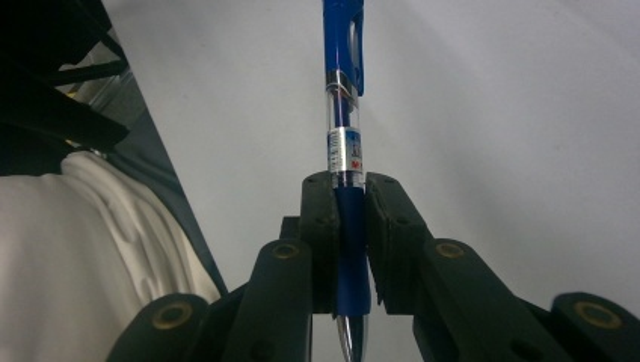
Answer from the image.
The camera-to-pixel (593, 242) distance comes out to 13.7 cm.
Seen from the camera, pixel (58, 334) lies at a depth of 22.5 cm.
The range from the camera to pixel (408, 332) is 16.6 cm.
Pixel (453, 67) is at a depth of 17.2 cm.
